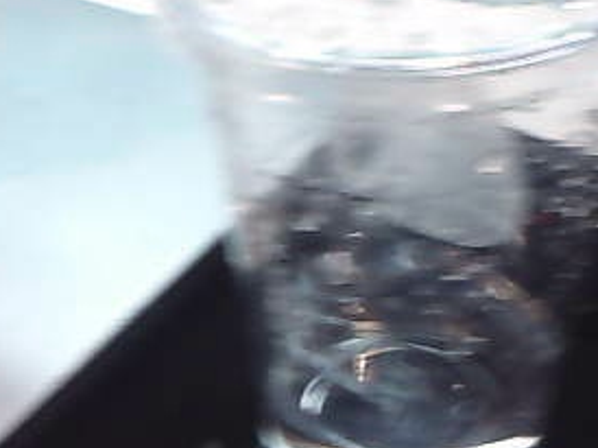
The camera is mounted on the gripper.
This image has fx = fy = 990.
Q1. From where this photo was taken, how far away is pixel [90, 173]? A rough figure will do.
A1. I'd estimate 0.35 m.

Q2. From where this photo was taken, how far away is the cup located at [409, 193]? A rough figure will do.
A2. I'd estimate 0.16 m.

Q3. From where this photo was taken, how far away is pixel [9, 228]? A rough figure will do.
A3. I'd estimate 0.33 m.

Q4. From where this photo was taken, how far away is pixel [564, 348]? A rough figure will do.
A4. I'd estimate 0.29 m.

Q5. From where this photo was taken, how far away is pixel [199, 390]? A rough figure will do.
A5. I'd estimate 0.29 m.

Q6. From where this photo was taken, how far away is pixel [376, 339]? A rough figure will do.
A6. I'd estimate 0.19 m.

